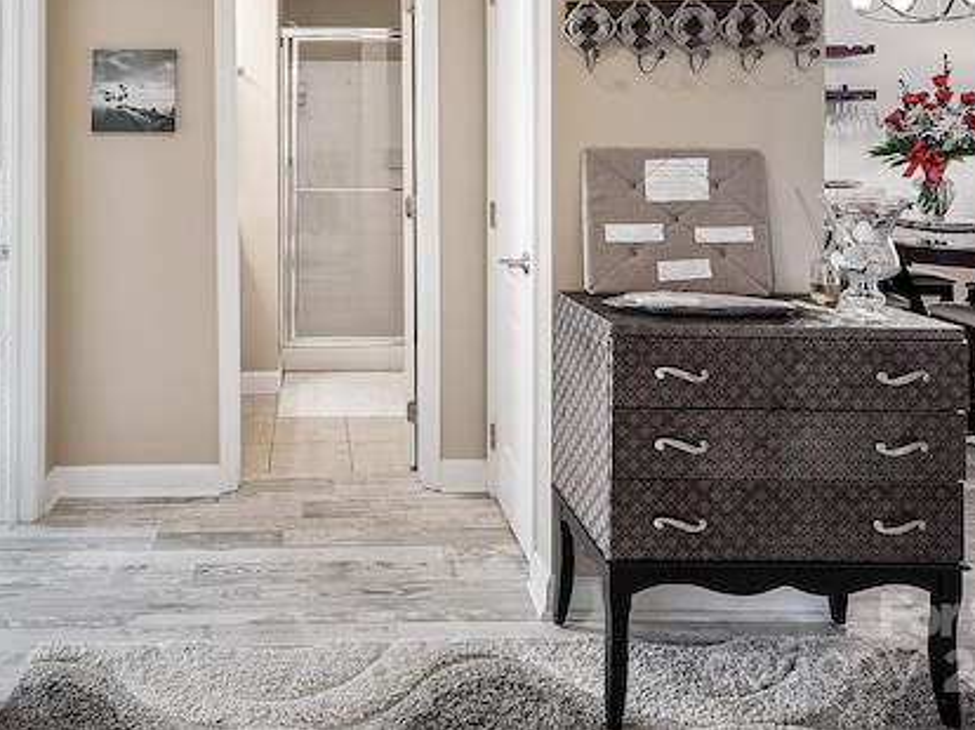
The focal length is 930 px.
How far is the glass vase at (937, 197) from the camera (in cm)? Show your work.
Edge pixels: (943, 174), (943, 221)
Actual span: about 24.9 cm
Span in pixels = 221 - 174 = 47 px
Distance from the camera = focal length * actual span / span in pixels = 930 * 24.9 / 47 = 492.7 cm
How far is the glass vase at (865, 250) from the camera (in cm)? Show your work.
Edge pixels: (865, 196), (865, 318)
Actual span: about 30.5 cm
Span in pixels = 318 - 196 = 122 px
Distance from the camera = focal length * actual span / span in pixels = 930 * 30.5 / 122 = 232.5 cm
